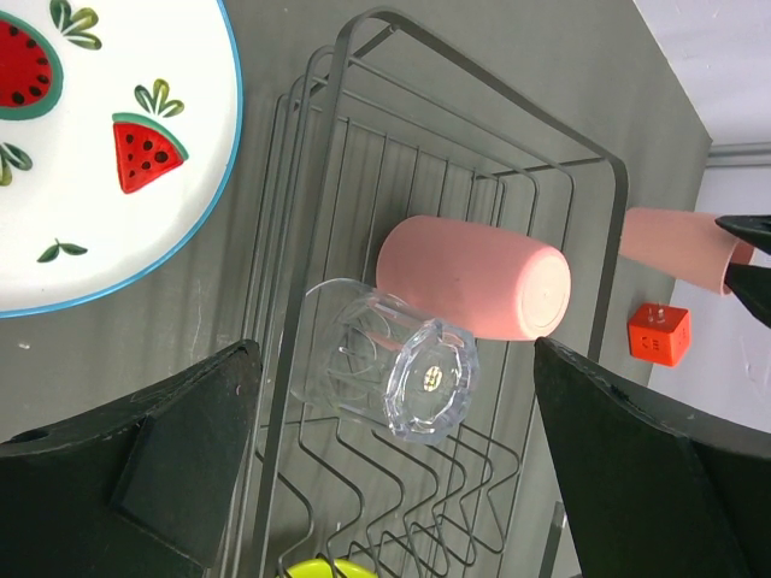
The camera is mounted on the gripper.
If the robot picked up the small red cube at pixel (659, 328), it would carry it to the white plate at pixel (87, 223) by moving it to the left in the frame.
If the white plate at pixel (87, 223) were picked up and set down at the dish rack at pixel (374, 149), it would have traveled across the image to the right.
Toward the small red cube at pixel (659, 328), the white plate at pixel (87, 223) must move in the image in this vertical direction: down.
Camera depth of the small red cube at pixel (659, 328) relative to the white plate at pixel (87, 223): farther.
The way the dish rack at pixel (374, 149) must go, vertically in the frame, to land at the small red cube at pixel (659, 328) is down.
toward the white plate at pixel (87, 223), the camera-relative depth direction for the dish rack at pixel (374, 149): closer
